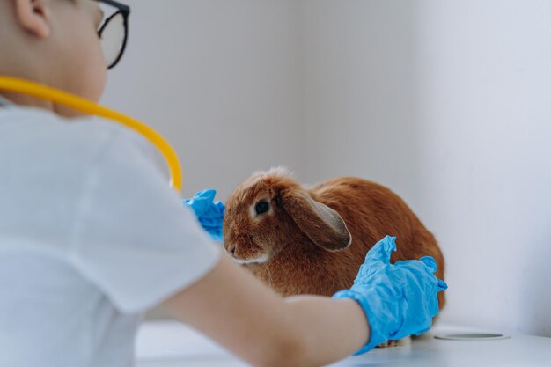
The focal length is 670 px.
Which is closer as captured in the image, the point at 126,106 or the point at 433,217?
the point at 433,217

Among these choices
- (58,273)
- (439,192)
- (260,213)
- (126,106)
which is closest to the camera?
(58,273)

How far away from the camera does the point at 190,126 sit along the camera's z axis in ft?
5.54

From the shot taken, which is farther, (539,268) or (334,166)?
(334,166)

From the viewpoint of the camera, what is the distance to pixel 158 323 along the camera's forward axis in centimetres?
158

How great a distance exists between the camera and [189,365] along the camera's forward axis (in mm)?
896

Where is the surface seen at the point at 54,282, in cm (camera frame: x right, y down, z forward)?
(-16, 7, 47)

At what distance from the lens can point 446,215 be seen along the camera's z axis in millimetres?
1303

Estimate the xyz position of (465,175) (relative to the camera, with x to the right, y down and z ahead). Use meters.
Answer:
(0.36, -0.01, 1.26)

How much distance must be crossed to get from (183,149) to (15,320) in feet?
3.96

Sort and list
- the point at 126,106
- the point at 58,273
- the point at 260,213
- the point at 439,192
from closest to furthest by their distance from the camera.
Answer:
the point at 58,273
the point at 260,213
the point at 439,192
the point at 126,106

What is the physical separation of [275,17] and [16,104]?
1.30m

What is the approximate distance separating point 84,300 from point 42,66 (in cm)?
22

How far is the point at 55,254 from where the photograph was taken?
431mm

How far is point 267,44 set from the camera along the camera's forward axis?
179 centimetres

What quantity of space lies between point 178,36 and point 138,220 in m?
1.32

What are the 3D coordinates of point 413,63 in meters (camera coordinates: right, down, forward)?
(0.29, -0.25, 1.40)

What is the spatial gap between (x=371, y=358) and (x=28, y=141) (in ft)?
1.97

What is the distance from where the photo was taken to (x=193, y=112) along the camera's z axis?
1692 mm

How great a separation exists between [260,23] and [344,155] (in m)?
0.45

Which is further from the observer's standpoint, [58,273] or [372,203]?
[372,203]

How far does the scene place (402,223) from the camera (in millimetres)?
1062

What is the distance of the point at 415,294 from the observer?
0.73m
